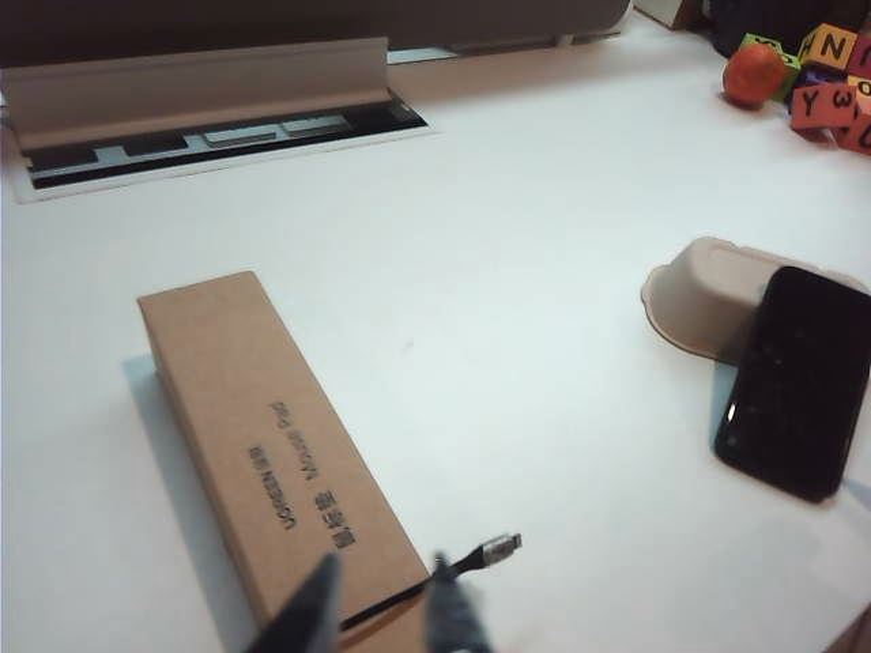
Prompt: If the right side of the image is trimmed away right up to the gripper, is the phone removed?
Response: yes

Prompt: With the camera's leftward direction counted as positive, is the sideways correction the gripper needs to line up with the phone positive or negative?
Response: negative

Prompt: Once the photo is flipped left to right, which side of the frame holds the box @ (x=294, y=493), right or left?
Response: right

